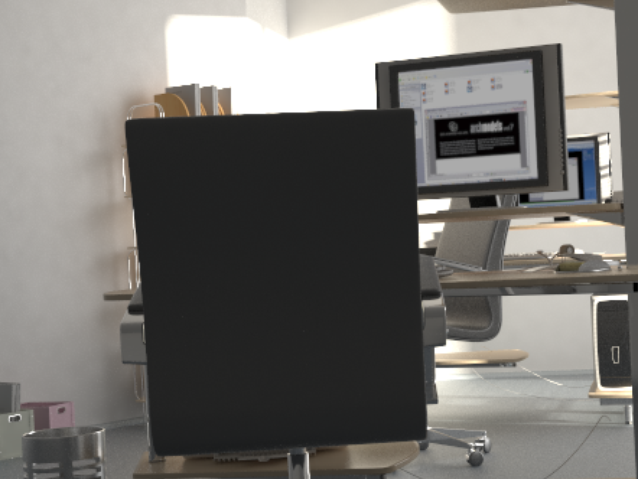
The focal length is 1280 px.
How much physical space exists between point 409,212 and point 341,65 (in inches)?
229

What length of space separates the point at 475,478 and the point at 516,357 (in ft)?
5.09

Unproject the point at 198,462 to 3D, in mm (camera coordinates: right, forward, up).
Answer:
(-307, 3351, -576)

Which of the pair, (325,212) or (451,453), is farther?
(451,453)

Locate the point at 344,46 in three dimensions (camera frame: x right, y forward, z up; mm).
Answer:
(161, 7934, 1182)

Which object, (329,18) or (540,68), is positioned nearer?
(540,68)

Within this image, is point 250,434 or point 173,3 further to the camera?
point 173,3

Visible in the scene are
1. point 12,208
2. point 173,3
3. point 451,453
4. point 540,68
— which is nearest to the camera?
point 540,68

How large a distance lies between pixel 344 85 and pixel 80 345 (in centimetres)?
253

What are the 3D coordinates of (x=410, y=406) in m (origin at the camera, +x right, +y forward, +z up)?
(0.16, 2.27, -0.30)

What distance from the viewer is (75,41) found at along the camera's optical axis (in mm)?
6392

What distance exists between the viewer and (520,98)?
10.7 ft

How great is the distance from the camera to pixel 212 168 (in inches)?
87.0

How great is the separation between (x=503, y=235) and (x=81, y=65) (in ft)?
8.61

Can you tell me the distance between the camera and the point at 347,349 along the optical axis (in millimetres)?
2274

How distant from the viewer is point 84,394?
6.33 meters

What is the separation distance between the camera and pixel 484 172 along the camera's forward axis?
3302 mm

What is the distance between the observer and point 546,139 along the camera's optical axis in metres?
3.23

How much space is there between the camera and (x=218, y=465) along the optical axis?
3281mm

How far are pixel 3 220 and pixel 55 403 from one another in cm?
87

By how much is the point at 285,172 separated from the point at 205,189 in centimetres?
14

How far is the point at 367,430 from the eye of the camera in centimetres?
229

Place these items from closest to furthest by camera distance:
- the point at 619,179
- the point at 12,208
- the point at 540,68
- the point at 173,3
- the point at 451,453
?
the point at 540,68 < the point at 451,453 < the point at 12,208 < the point at 173,3 < the point at 619,179
